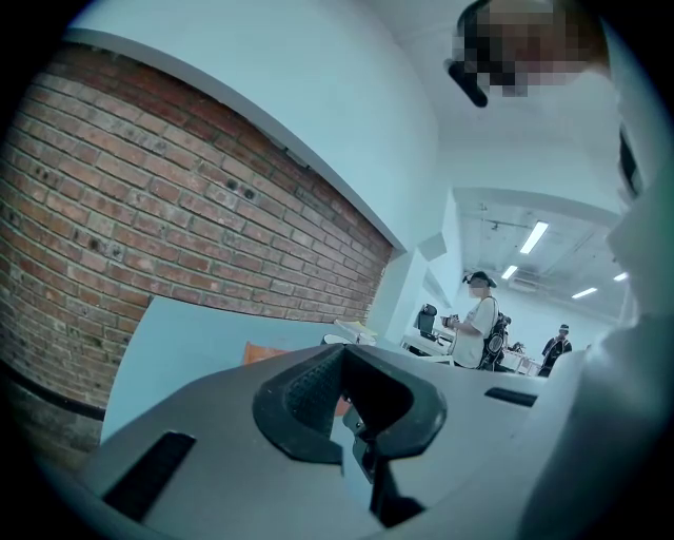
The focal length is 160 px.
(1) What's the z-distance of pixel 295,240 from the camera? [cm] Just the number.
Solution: 67.1
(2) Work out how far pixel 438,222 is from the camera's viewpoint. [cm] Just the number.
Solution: 106.9
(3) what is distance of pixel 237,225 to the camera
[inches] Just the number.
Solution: 19.6
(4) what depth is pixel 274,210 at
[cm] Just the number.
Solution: 57.7
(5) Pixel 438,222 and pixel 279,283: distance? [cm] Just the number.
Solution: 116.4
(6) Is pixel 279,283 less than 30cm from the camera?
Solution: No.
